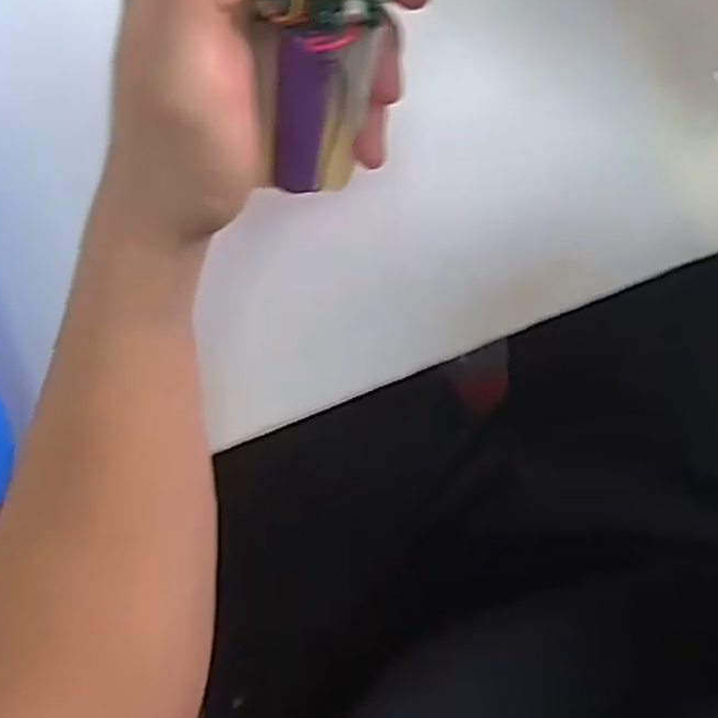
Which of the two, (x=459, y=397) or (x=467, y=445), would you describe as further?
(x=459, y=397)

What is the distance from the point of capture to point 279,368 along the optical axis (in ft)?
1.19

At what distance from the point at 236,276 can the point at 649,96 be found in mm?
191

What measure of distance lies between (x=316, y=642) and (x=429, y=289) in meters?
0.17

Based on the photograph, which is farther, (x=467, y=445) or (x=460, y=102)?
(x=467, y=445)

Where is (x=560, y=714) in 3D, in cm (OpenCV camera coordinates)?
(7.0, 12.1, 33.6)

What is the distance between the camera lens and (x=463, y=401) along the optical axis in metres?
0.58

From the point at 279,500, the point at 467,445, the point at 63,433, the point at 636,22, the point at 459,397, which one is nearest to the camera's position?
the point at 63,433

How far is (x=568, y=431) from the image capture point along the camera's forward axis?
0.54 meters

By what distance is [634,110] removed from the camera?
1.121 ft

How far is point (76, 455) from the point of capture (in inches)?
11.43

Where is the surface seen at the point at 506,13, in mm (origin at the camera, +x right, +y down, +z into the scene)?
(64, -149, 337)

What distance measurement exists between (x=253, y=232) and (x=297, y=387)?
6.9 cm

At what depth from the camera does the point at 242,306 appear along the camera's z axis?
1.171 feet

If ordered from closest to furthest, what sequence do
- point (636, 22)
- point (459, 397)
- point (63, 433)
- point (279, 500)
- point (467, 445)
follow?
point (63, 433) < point (636, 22) < point (279, 500) < point (467, 445) < point (459, 397)

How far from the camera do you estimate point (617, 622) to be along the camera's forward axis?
14.64 inches

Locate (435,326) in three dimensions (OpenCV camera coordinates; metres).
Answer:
(0.033, -0.017, 0.371)

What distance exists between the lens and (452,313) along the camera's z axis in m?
0.37

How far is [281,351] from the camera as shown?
362mm

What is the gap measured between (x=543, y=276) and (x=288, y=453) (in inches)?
6.47

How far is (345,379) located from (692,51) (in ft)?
0.66

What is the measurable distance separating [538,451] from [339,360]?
193 millimetres
